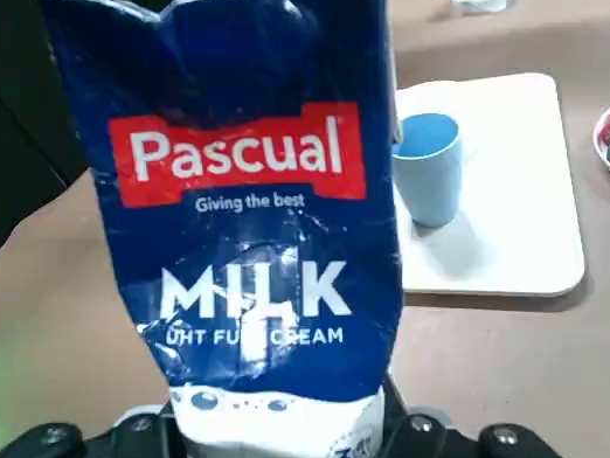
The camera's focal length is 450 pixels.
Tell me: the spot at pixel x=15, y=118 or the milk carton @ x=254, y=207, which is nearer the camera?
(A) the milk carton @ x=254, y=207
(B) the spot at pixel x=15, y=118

A

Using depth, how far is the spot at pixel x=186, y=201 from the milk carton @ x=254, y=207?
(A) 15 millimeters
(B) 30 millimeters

A

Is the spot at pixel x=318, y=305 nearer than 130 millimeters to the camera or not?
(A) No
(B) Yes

B

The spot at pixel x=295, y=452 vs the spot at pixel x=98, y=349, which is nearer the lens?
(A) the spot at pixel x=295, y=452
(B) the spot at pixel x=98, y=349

A

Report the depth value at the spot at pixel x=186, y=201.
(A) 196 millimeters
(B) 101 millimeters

B

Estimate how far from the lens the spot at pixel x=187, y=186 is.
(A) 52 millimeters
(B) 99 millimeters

B

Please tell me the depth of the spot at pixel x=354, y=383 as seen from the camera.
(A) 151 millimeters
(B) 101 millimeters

B

